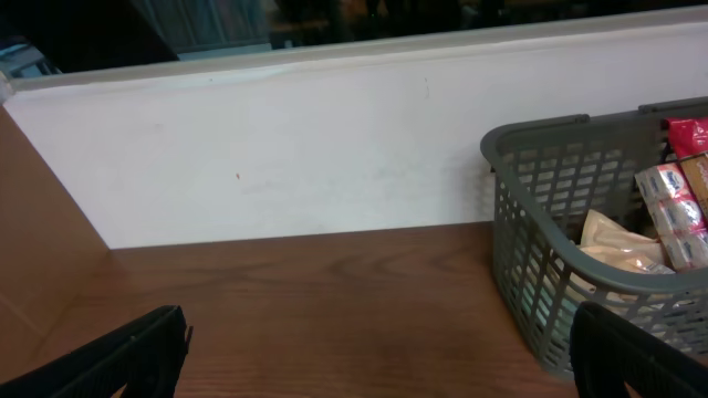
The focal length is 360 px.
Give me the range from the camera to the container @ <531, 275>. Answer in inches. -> 18.1
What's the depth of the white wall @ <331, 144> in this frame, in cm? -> 64.8
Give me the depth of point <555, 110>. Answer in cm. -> 60.8
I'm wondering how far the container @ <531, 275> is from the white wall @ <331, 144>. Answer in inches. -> 15.1
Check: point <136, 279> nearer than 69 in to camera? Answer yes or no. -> Yes.
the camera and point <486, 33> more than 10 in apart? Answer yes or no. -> Yes.
